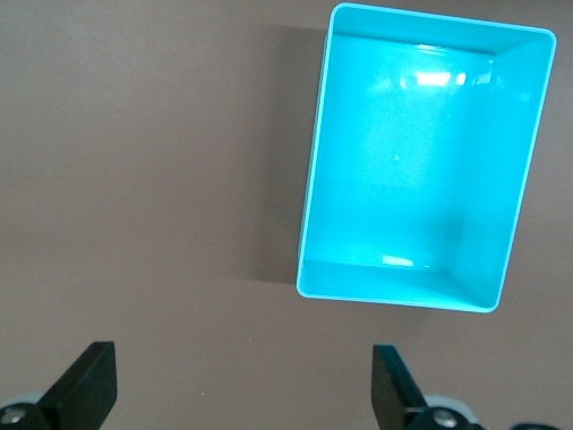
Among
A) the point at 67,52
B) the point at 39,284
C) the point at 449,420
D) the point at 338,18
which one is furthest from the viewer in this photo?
the point at 39,284

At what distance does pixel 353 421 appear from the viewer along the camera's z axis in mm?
666

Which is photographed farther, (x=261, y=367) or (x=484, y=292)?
(x=261, y=367)

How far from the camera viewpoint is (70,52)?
526mm

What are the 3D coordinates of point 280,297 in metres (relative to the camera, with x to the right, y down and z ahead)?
(-0.009, 0.113, 0.614)

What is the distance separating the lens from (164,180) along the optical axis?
0.569m

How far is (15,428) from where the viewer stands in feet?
0.335

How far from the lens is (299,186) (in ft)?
1.903

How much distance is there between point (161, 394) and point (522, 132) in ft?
1.923

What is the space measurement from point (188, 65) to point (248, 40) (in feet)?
0.266

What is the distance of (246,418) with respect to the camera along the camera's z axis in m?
0.656

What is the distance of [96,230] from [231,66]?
280mm

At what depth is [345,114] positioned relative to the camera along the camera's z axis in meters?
0.561

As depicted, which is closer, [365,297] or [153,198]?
[365,297]

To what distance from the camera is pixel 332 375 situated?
0.646 metres

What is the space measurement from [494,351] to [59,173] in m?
0.656

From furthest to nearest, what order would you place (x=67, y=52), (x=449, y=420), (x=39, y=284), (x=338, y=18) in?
(x=39, y=284) → (x=67, y=52) → (x=338, y=18) → (x=449, y=420)

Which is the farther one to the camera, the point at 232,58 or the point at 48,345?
the point at 48,345

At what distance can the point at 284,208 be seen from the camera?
586mm

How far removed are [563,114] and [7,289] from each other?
2.573 ft

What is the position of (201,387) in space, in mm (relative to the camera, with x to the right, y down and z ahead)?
(-124, 249, 640)

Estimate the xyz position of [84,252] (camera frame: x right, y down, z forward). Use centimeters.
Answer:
(-27.3, 5.1, 58.5)

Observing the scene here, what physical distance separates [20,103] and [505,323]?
72.4 cm
